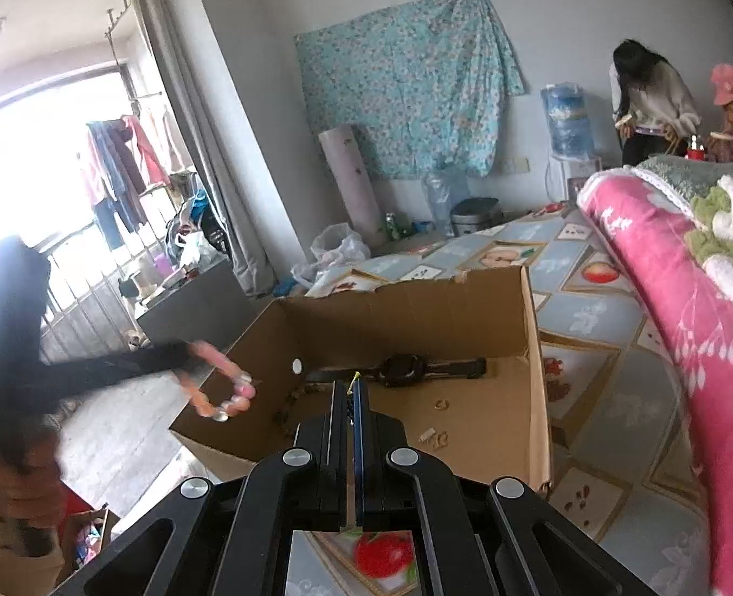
Depth to the dark watch located at (400, 369), please. A rough figure will do.
Answer: 37 centimetres
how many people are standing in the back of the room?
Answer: one
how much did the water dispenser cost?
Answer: can't tell from the photo
Of the spot at pixel (417, 317) and the spot at pixel (525, 207), is the latter farther from the camera?
Answer: yes
Could you check if the tile-patterned sheet located at (590, 311) is closer to the camera than 20 centimetres?
Answer: no
So how far away from us is the spot at pixel (321, 528) in this picture? A rough figure will do.
Answer: 7 centimetres
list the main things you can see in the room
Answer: cardboard box, watch, beaded bracelet, patterned table cover, pink bedding, water dispenser, curtain, hanging clothes, grippers, a person
